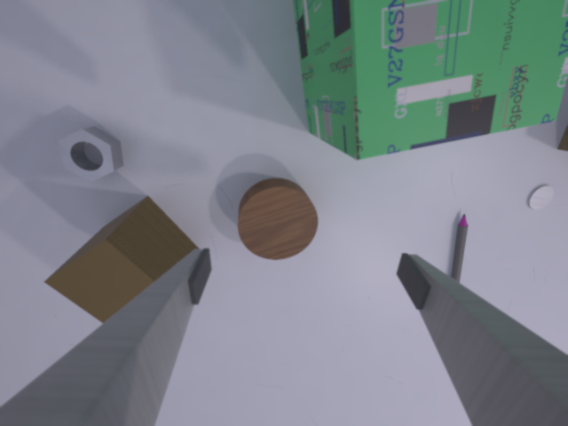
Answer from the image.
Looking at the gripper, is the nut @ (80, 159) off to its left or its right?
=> left
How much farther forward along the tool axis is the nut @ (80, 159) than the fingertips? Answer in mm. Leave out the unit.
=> 64
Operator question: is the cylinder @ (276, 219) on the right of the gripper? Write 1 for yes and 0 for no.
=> 0
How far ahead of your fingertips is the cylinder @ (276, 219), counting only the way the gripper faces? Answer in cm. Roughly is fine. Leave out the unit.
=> 6
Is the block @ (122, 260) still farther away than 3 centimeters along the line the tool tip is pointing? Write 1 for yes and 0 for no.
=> 0
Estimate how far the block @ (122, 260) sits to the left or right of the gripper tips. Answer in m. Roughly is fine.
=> 0.09 to the left
